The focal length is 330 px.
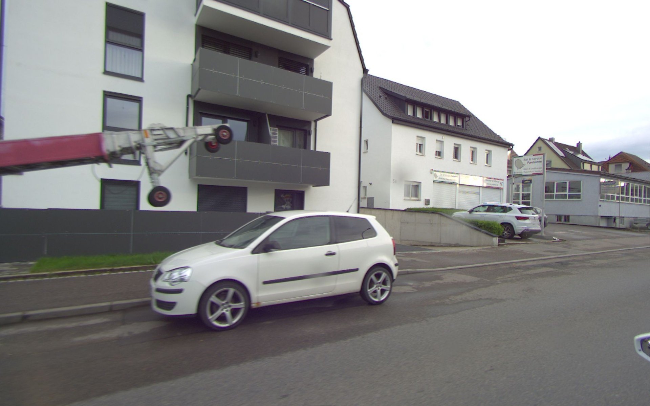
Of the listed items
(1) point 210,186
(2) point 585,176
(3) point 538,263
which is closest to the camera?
(3) point 538,263

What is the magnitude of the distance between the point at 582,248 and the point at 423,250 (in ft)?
22.8

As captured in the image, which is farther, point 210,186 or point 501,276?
point 210,186

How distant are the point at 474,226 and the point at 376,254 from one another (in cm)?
1031

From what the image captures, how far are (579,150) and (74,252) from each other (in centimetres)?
7163

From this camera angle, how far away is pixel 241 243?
4.58 m

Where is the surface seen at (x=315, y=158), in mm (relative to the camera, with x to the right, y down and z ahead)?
(-474, -1797, 13387)

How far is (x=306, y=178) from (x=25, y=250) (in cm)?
847

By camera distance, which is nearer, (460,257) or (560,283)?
(560,283)

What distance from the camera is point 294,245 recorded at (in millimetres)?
4758

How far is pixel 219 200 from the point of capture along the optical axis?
13.1 metres

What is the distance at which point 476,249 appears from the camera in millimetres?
11620

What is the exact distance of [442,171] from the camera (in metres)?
26.4

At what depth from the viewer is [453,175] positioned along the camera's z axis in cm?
2713

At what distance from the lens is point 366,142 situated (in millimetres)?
25629

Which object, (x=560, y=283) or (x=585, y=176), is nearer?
(x=560, y=283)

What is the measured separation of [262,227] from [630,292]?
682cm

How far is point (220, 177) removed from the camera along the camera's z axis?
1238cm

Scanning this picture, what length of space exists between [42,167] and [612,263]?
42.3ft

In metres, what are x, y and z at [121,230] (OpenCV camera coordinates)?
(-5.04, 0.59, 8.15)

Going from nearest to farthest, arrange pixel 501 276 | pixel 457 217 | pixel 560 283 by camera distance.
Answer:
pixel 560 283, pixel 501 276, pixel 457 217

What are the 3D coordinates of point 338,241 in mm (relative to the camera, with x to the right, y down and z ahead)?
(171, 536, 5163)

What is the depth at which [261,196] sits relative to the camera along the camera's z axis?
13.8 meters
